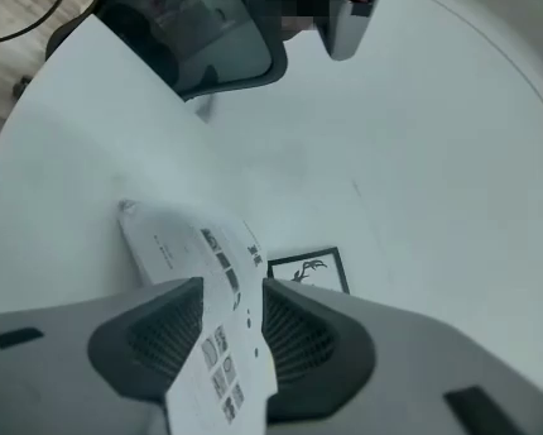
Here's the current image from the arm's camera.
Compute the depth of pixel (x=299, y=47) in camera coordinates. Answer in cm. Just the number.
73.6
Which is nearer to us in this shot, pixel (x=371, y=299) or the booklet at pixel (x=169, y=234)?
booklet at pixel (x=169, y=234)
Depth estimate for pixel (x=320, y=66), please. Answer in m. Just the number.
0.683
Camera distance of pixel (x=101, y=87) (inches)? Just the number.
5.1
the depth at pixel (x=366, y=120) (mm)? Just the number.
597
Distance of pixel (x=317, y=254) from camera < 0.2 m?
no
